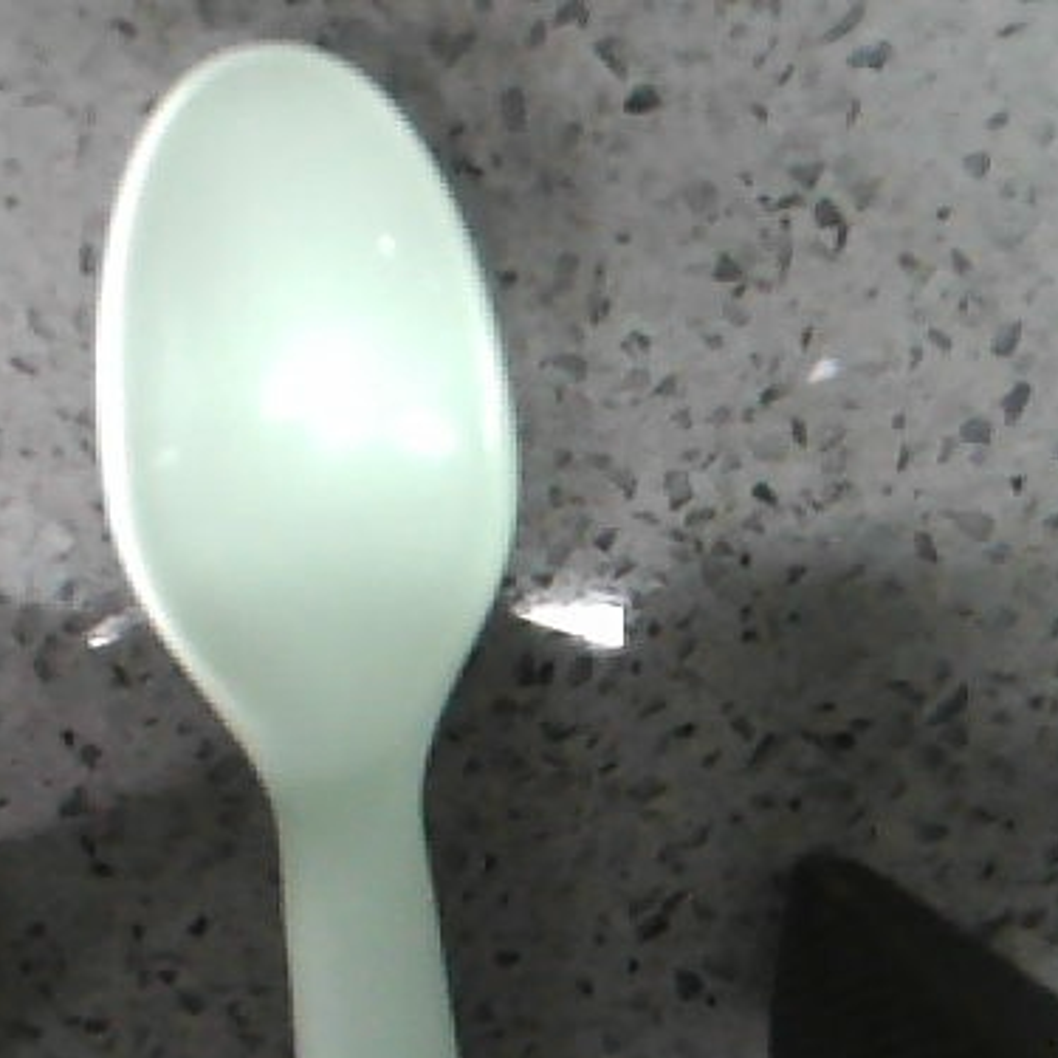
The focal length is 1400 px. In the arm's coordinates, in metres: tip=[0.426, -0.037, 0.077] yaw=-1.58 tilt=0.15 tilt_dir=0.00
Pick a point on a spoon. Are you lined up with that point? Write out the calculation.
Spoon: pixel (297, 345)
Spot straight below the gripper: (367, 964)
Error right in the picture ≈ -0.006 m
Error up in the picture ≈ 0.052 m
Picture right, in the arm's axes = (cos(yaw), sin(yaw)) = (cos(-1.58), sin(-1.58)) = (-0.009, -1.000)
Picture up, in the arm's axes = (-sin(yaw), cos(yaw)) = (1.000, -0.009)
Move = error right × picture right + error up × picture up = -0.006 × (-0.009, -1.000) + 0.052 × (1.000, -0.009) = (0.052, 0.006) m
Goal = tip + move = (0.426, -0.037) + (0.052, 0.006) = (0.478, -0.031) m
Distance to move = √(0.052² + 0.006²) = 0.052 m
Lined up (within 0.02 m)? 0.052 ≥ 0.02, so no
